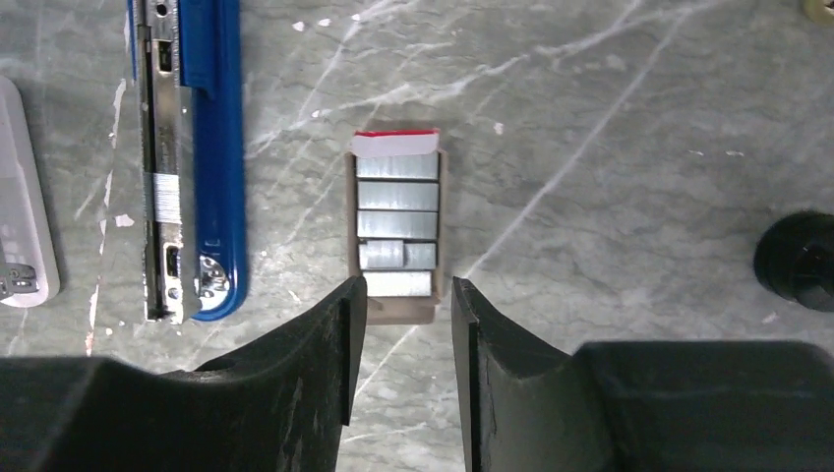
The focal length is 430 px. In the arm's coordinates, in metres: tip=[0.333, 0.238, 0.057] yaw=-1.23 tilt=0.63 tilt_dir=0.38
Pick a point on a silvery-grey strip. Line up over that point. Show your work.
Silvery-grey strip: at (381, 225)
Spot straight below the gripper: (415, 250)
Offset right in the picture: about -0.015 m
Offset up in the picture: about 0.013 m
Picture right, in the arm's axes = (cos(yaw), sin(yaw)) = (cos(-1.23), sin(-1.23)) = (0.334, -0.942)
Picture up, in the arm's axes = (-sin(yaw), cos(yaw)) = (0.942, 0.334)
Move = offset right * picture right + offset up * picture up = -0.015 * (0.334, -0.942) + 0.013 * (0.942, 0.334) = (0.007, 0.018) m
Goal = tip + move = (0.333, 0.238) + (0.007, 0.018) = (0.340, 0.256) m
Length of the move = sqrt(0.007^2 + 0.018^2) = 0.019 m
Lined up before moving (within 0.02 m)? 0.019 < 0.02, so yes
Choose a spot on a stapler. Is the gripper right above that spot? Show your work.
Stapler: at (186, 29)
Spot straight below the gripper: (415, 250)
Offset right in the picture: about -0.080 m
Offset up in the picture: about 0.089 m
Picture right, in the arm's axes = (cos(yaw), sin(yaw)) = (cos(-1.23), sin(-1.23)) = (0.334, -0.942)
Picture up, in the arm's axes = (-sin(yaw), cos(yaw)) = (0.942, 0.334)
Move = offset right * picture right + offset up * picture up = -0.080 * (0.334, -0.942) + 0.089 * (0.942, 0.334) = (0.057, 0.105) m
Goal = tip + move = (0.333, 0.238) + (0.057, 0.105) = (0.390, 0.343) m
Length of the move = sqrt(0.057^2 + 0.105^2) = 0.119 m
Lined up (within 0.02 m)? 0.119 >= 0.02, so no
